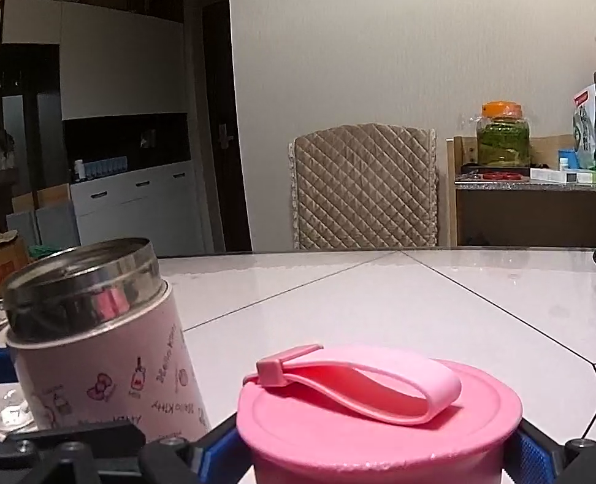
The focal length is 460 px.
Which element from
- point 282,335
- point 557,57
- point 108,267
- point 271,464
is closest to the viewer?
point 271,464

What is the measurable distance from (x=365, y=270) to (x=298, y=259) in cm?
12.8

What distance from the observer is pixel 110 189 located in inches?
99.57

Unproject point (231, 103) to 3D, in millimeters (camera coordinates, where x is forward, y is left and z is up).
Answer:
(3204, 502, 1003)

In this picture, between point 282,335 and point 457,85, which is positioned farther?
point 457,85

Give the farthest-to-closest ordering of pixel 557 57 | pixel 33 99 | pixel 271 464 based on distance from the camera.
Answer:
pixel 33 99 → pixel 557 57 → pixel 271 464

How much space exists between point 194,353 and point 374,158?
991 mm

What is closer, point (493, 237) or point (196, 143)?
point (493, 237)

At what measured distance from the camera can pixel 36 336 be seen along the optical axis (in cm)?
15.6

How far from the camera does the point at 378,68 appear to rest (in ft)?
4.414

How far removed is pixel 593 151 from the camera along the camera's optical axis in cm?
95.2

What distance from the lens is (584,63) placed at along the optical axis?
1.076 meters

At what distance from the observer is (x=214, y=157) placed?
3351mm

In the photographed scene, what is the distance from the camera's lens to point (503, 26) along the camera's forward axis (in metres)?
1.158

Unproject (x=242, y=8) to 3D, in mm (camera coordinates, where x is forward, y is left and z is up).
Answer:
(1485, 227, 837)

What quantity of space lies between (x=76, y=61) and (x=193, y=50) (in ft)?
3.497

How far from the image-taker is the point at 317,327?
416 millimetres

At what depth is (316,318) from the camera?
43.6 centimetres

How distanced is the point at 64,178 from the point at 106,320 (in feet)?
8.235

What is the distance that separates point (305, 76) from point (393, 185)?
19.71 inches

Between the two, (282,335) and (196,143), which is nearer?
(282,335)

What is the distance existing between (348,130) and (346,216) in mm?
252

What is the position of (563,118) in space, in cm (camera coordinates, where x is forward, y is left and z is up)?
(113.7, -74.5, 39.0)
